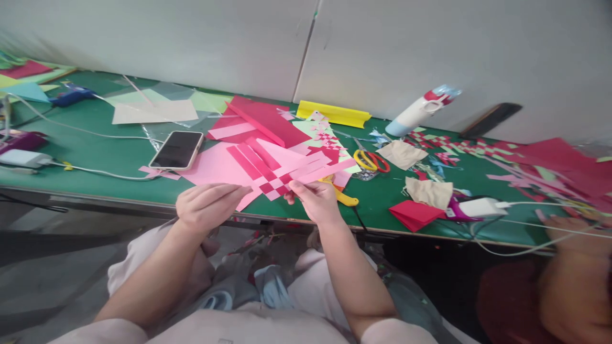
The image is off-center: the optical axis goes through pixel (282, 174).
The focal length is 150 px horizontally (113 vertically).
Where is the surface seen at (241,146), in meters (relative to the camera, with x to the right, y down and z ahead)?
(-0.072, -0.066, 0.271)

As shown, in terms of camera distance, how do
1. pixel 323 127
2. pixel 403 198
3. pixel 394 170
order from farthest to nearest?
pixel 323 127, pixel 394 170, pixel 403 198

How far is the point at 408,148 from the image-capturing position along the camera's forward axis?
499 mm

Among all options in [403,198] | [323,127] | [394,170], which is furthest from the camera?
[323,127]

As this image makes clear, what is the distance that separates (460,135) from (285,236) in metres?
1.043

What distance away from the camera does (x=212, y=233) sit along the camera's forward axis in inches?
26.72

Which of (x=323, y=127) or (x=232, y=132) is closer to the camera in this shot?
(x=232, y=132)

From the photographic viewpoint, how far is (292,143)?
1.491 ft

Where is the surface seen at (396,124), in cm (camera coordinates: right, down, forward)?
(40.1, -22.9, 53.3)

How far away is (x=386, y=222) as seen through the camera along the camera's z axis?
348 mm

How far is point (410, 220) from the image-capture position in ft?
1.089

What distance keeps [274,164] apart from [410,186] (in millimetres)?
412

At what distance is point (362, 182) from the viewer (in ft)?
1.332

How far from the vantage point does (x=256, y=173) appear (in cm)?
23.4

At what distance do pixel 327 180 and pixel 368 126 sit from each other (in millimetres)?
408

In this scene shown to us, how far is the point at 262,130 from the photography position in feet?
1.536

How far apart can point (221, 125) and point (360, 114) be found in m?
0.488

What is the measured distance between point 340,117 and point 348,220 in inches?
17.96

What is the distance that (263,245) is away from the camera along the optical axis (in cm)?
89.6

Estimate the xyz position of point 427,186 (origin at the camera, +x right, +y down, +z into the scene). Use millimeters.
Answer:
(392, 43, 410)

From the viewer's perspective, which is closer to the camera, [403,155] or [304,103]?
[403,155]

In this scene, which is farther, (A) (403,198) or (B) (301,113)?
(B) (301,113)

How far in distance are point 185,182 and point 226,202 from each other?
0.204 metres
